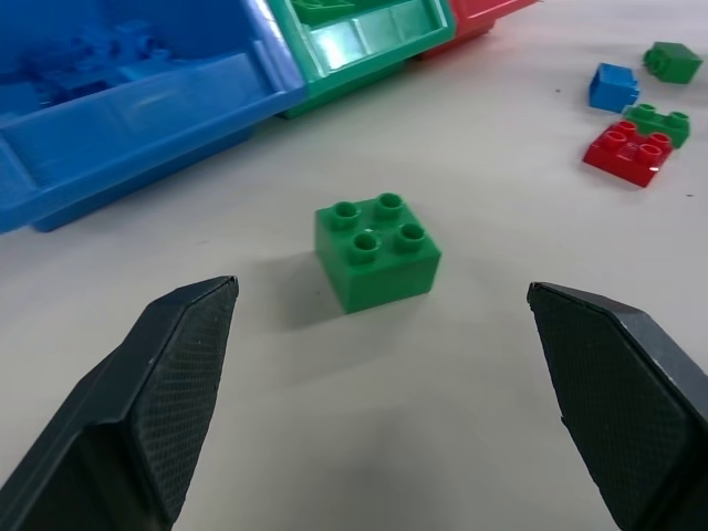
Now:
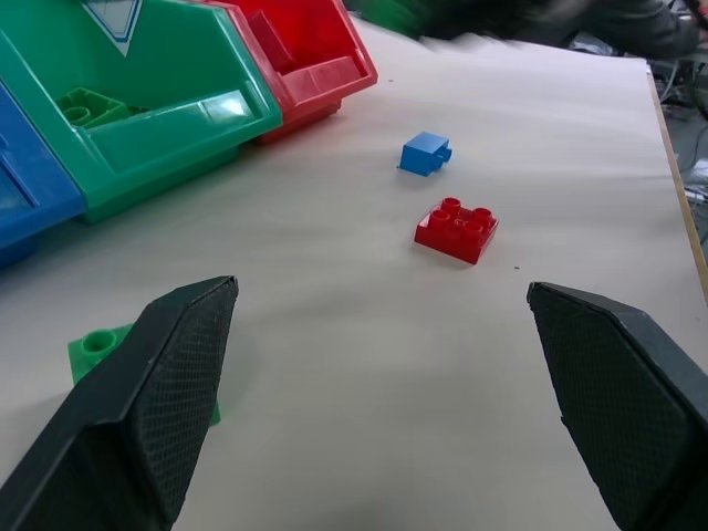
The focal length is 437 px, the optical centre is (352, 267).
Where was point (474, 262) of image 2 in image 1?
[644, 185]
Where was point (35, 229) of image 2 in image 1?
[274, 112]
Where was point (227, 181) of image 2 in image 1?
[396, 91]
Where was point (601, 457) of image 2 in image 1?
on the gripper
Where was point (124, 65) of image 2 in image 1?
out of view
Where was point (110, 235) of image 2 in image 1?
[306, 129]
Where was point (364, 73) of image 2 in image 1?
out of view
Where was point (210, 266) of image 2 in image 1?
[399, 163]
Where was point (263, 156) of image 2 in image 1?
[425, 70]
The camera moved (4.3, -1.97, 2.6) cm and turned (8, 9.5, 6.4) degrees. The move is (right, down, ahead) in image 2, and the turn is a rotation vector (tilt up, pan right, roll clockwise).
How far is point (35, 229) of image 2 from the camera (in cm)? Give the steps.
Same point in image 1: (274, 112)
Lens distortion: small
With the camera's turn undone = (274, 112) rotated by (-8, -9.5, -6.4) degrees = (187, 186)
Shift in x = 187 - 35 = 152 px
Pixels from centre = 187 - 352 = -165 px
Depth = (focal length * move right - pixels from centre * move ahead) / shift = (437 * 4.3 - (-165) * 2.6) / 152 = (1879.1 - (-429)) / 152 = 2308.1 / 152 = 15.2 cm
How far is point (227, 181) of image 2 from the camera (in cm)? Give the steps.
Same point in image 1: (396, 91)
Lens distortion: small
With the camera's turn undone = (396, 91) rotated by (-8, -9.5, -6.4) degrees = (307, 159)
Shift in x = 307 - 227 = 80 px
Pixels from centre = 307 - 352 = -45 px
Depth = (focal length * move right - pixels from centre * move ahead) / shift = (437 * 4.3 - (-45) * 2.6) / 80 = (1879.1 - (-117)) / 80 = 1996.1 / 80 = 25.0 cm
